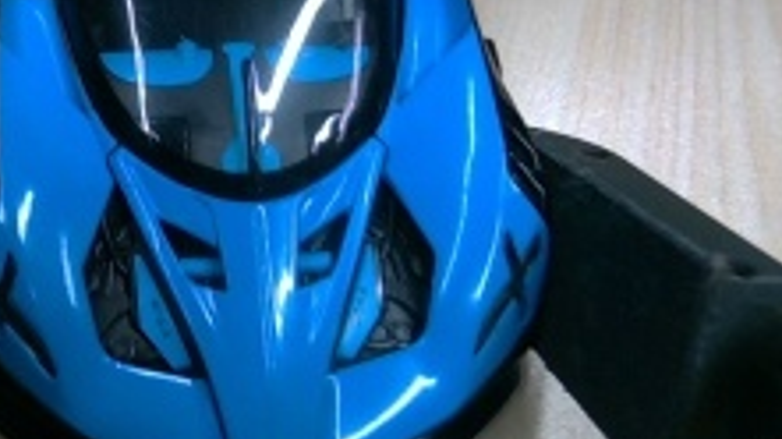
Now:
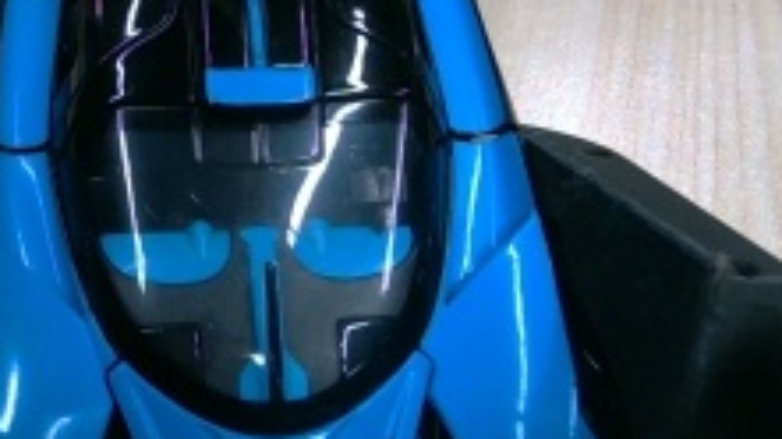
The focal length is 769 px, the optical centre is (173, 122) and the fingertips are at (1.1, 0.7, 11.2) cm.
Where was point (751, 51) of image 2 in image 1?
[731, 4]
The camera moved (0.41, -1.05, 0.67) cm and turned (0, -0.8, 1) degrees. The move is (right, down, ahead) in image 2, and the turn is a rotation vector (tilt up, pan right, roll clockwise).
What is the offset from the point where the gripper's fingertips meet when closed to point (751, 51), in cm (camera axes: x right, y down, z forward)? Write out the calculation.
Same point in image 1: (731, 4)
Lens distortion: small
Corrected for the turn = (731, 4) rotated by (0, 0.8, -1) degrees = (745, -7)
Shift in y = -7 - 51 = -58 px
Pixels from centre = -7 - 122 = -129 px
Depth = (focal length * move down - pixels from centre * move ahead) / shift = (769 * (-1.05) - (-129) * 0.67) / (-58) = (-807.45 - (-86.43)) / (-58) = -721.02 / (-58) = 12.4 cm
Right of the camera ~ 9.5 cm
Down from the camera ~ -1.2 cm
From the fingertips = (right, down, depth) - fingertips = (9.5, -1.2, 12.4) - (1.1, 0.7, 11.2) = (8.4, -1.9, 1.2) cm
Between the fingers? no
